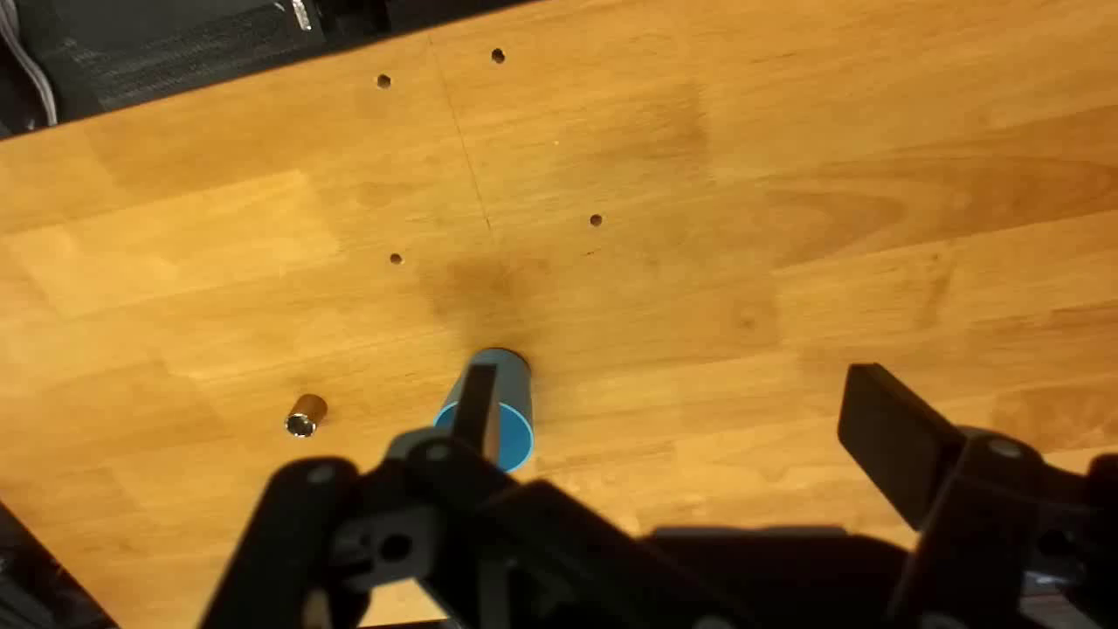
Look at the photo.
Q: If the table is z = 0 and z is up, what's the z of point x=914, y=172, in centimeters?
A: 0.0
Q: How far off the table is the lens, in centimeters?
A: 44.2
